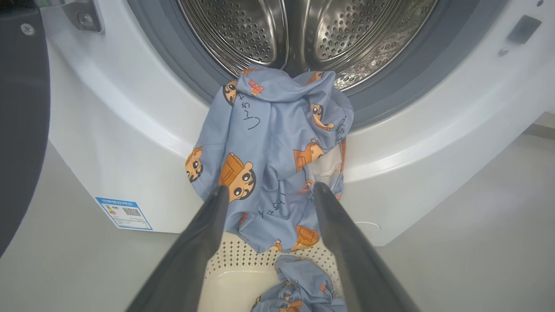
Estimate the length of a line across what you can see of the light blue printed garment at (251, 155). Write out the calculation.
Actual size: about 18.0 cm
Edges: (194, 147), (342, 168)
Apparent size = sqrt((342 - 194)^2 + (168 - 147)^2) = 149 px
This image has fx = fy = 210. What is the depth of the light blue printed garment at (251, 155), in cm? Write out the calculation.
Distance = focal length * actual size / apparent size = 210 * 18.0 / 149 = 25.4 cm
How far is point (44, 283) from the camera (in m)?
0.346
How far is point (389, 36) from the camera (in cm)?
45.7
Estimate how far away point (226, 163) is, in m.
0.219
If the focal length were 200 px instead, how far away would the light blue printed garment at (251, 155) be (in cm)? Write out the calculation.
Distance = focal length * actual size / apparent size = 200 * 18.0 / 149 = 24.2 cm
